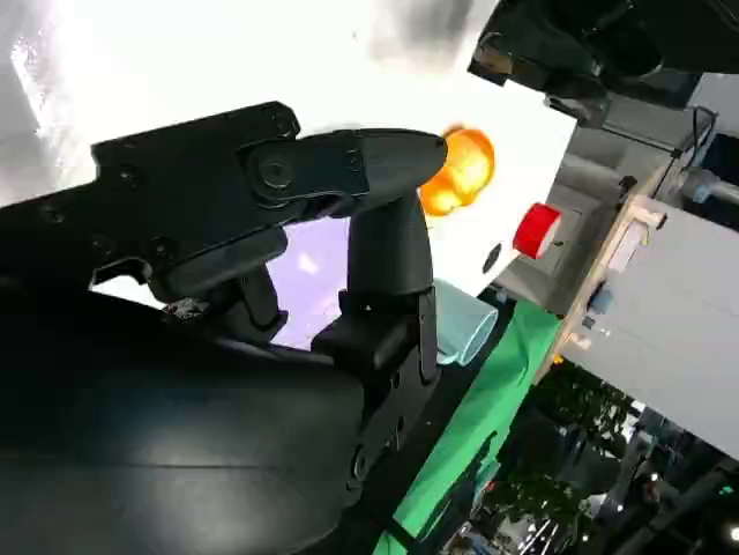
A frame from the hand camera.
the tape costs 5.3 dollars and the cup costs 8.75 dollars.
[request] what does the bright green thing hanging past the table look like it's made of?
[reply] fabric
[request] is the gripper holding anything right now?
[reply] it doesn't seem to be holding anything
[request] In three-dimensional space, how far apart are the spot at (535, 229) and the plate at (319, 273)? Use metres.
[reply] Just about 0.546 m.
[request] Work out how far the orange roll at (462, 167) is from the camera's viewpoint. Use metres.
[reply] Close to 0.413 m.
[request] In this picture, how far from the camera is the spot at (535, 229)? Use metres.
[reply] I'd estimate 0.790 m.
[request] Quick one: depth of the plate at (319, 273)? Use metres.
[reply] I'd estimate 0.363 m.
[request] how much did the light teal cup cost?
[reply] i can't tell the cup's price from a photo.
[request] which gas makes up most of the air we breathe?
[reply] nitrogen
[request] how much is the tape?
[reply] 5.3 dollars
